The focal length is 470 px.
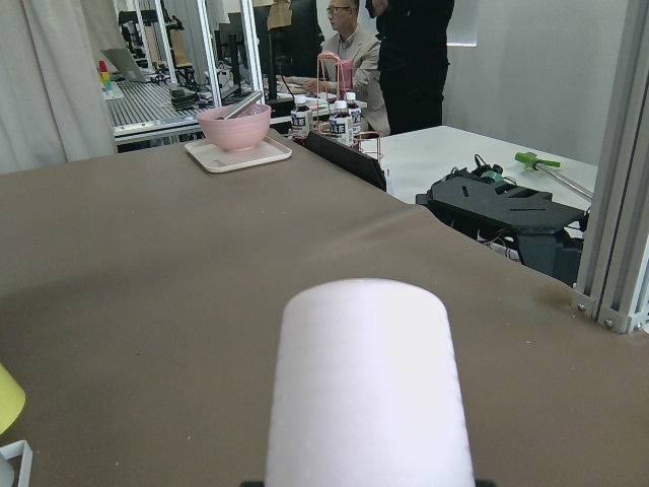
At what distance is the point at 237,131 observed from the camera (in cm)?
118.9

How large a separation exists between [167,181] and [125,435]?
75.6cm

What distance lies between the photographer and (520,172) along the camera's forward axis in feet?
4.000

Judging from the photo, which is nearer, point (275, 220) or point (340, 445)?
point (340, 445)

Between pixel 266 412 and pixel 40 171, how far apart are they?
112.5cm

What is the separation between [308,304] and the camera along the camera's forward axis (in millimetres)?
147

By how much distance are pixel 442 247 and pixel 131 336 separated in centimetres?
43.5

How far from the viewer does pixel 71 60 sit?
5.505ft

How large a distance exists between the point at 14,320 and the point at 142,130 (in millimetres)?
1441

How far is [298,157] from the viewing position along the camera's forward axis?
3.827ft

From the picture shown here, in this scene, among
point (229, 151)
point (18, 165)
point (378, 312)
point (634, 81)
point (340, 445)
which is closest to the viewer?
point (340, 445)

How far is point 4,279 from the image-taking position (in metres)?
0.707

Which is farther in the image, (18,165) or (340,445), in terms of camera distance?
(18,165)

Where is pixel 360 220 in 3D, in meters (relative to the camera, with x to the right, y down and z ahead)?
(0.059, -0.036, 0.797)

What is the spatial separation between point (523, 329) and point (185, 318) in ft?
1.293

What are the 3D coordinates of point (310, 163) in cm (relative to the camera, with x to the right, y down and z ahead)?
(-3.6, -18.6, 111.4)

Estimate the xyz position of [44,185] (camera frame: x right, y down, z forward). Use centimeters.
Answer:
(-67.7, -13.7, 112.6)

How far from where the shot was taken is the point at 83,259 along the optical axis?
2.461 ft

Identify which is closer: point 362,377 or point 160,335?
point 362,377

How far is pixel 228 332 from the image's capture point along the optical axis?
546 mm

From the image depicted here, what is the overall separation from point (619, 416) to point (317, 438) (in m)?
0.389

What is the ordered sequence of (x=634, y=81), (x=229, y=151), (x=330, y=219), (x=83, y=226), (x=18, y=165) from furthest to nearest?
(x=18, y=165), (x=229, y=151), (x=83, y=226), (x=330, y=219), (x=634, y=81)

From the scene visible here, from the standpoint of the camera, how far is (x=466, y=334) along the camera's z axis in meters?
0.507
